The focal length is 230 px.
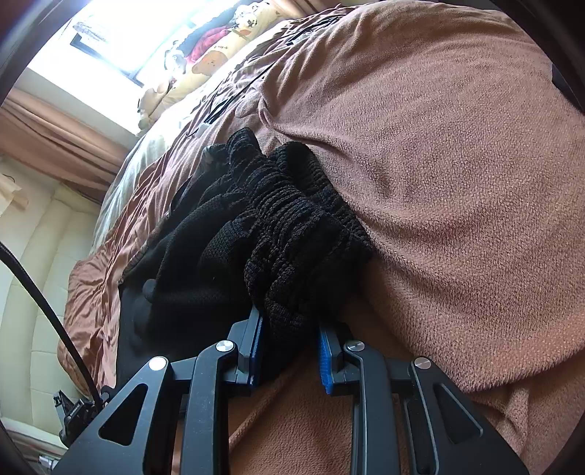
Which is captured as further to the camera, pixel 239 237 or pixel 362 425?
pixel 239 237

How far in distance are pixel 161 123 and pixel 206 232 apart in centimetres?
92.0

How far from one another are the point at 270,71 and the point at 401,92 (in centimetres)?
18.6

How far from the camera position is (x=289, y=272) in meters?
0.099

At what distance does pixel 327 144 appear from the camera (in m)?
0.155

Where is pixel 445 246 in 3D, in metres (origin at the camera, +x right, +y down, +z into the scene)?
(0.069, 0.000, 0.084)

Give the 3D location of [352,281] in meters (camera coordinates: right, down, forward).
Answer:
(0.029, 0.016, 0.104)

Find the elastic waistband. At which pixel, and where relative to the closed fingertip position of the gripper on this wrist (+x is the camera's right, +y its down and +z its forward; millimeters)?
(293, 227), offset (0, -45, -26)

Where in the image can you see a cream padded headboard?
(44, 285)

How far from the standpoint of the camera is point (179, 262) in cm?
14.5

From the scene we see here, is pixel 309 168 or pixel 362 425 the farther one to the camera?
pixel 309 168

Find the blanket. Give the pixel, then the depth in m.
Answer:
(457, 164), 0.088 m

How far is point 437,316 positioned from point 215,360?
9.0cm

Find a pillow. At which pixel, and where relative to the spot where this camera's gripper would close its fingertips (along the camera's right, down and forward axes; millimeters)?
[205, 59], offset (-420, -973, 672)

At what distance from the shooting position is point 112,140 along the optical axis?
0.888 meters

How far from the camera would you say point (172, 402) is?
0.182 ft

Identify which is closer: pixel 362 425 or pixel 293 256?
pixel 362 425

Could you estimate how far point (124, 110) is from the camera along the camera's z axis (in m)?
0.905

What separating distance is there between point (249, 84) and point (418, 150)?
307mm

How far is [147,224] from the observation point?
34.2 centimetres

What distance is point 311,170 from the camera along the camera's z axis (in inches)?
5.50
